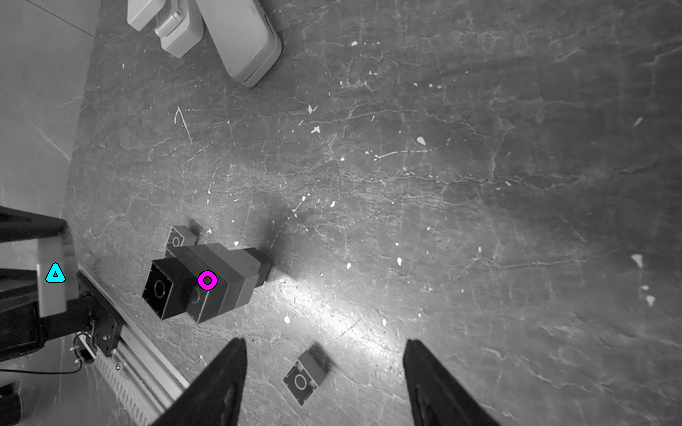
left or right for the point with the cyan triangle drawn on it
left
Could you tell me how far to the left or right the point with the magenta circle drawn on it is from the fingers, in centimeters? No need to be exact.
left 11 cm
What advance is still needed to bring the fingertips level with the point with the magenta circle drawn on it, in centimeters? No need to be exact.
about 10 cm
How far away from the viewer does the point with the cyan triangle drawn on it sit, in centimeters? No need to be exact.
about 14 cm
